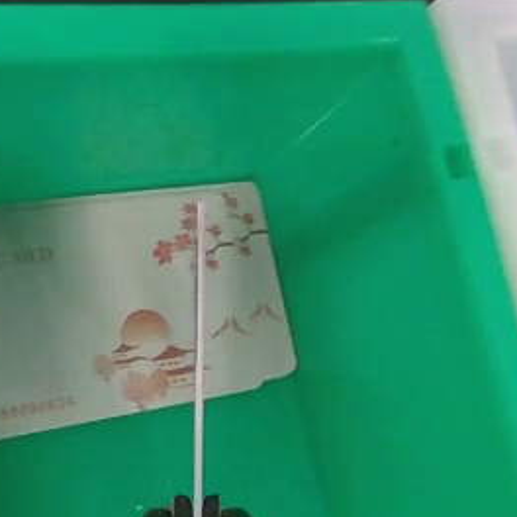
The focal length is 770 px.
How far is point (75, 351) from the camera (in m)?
0.188
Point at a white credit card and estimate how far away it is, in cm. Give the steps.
Location: (47, 314)
Endpoints: (72, 200), (110, 417)
Size in the image = √((110 - 72)² + (417 - 200)²) = 220 px
Physical size ≈ 5.5 cm
Depth = focal length × physical size / size in the image = 770 × 5.5 / 220 = 19.2 cm
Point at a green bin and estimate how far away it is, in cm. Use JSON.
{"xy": [396, 470], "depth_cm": 17.3}
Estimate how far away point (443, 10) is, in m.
0.154
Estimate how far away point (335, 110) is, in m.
0.172
